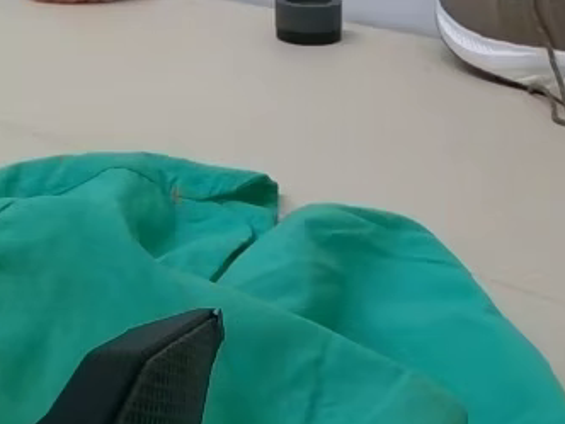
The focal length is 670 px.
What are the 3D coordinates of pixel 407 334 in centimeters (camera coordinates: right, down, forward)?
(4.2, 4.1, 22.1)

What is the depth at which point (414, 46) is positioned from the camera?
0.618 m

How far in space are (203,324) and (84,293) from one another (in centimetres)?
8.4

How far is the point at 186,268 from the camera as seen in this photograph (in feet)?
0.827

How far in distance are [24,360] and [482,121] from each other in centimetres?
36.8

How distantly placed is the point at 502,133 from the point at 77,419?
41.6cm

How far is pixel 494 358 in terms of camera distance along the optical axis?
0.205 meters

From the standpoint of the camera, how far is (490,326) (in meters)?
0.218

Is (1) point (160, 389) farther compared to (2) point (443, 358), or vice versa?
(2) point (443, 358)

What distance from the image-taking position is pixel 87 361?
0.080 meters

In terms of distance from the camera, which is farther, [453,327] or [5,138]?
[5,138]

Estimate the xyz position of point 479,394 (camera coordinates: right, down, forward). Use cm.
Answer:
(5.9, 5.5, 19.2)

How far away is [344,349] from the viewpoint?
0.163 metres

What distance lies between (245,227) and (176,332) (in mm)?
202

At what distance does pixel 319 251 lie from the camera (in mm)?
242

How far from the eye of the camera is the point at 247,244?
0.905 feet
